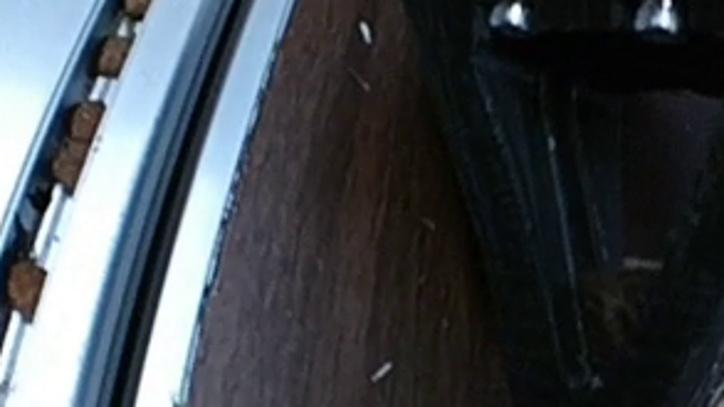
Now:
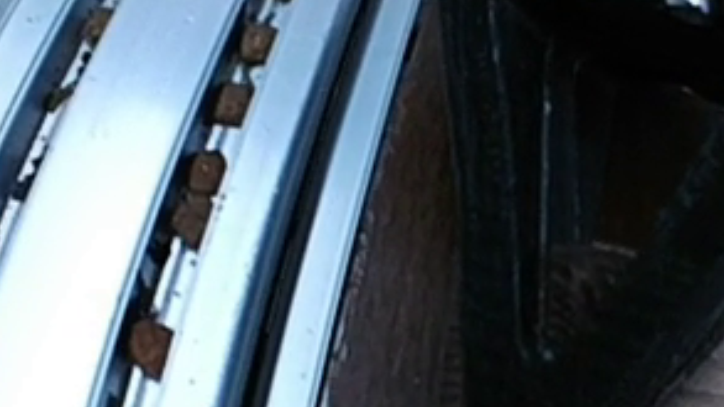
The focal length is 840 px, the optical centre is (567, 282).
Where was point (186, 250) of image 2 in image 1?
[65, 195]
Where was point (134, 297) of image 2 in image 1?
[12, 239]
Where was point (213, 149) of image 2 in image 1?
[97, 99]
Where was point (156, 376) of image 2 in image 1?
[31, 317]
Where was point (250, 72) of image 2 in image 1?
[134, 26]
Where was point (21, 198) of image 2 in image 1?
out of view
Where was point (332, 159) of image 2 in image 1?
[211, 105]
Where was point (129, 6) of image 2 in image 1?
out of view
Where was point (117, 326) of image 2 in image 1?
out of view
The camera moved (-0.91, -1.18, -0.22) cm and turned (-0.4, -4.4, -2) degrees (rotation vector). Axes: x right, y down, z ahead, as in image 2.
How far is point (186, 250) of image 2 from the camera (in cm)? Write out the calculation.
Match in image 1: (65, 195)
Lens distortion: too large to triangulate
Depth by eye ≈ 12.1 cm
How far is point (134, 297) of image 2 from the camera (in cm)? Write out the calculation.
Match in image 1: (12, 239)
Lens distortion: too large to triangulate
Depth by eye ≈ 11.4 cm
